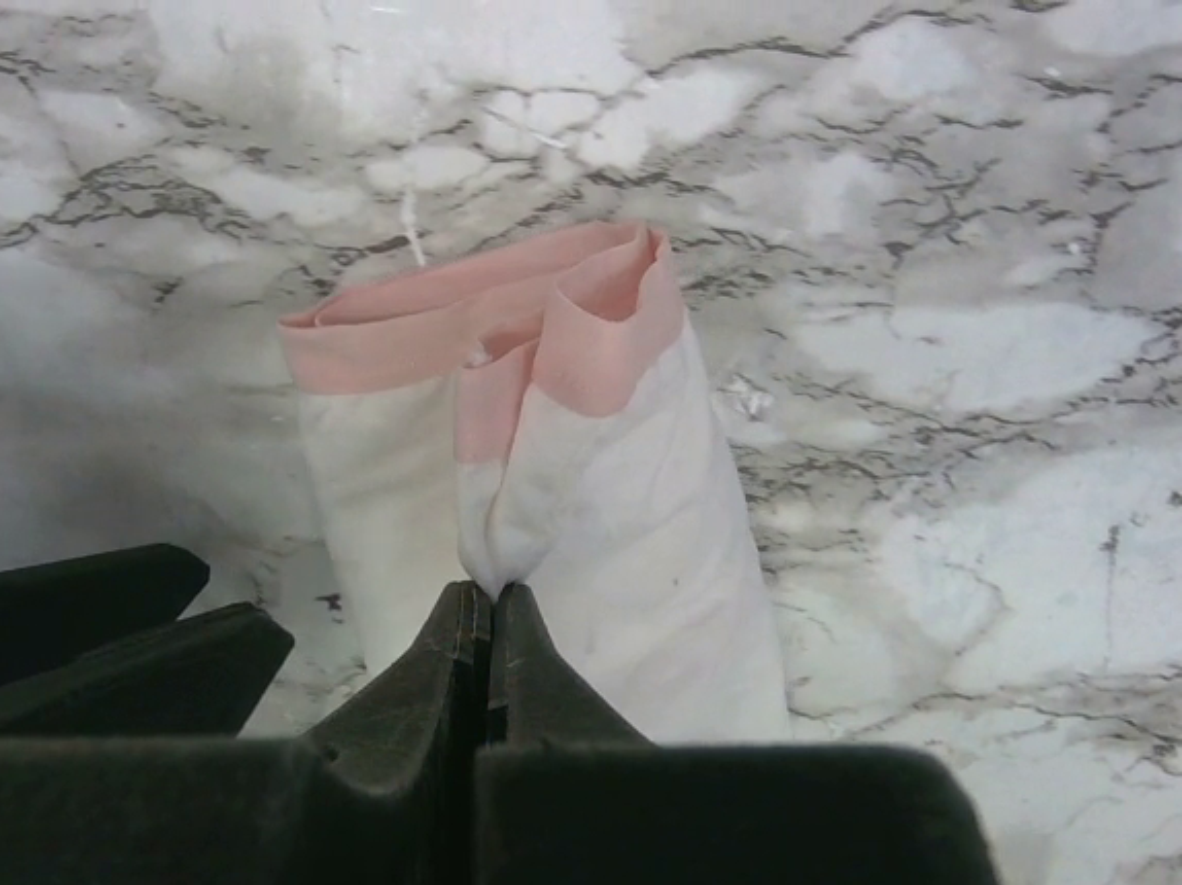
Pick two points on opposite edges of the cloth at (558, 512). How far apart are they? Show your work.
True size ≈ 9.5 cm
Endpoints: (336, 568), (733, 469)
Size in pixels = √((733 - 336)² + (568 - 469)²) = 409 px
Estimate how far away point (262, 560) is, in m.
0.204
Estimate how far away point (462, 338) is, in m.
0.164
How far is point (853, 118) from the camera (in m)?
0.158
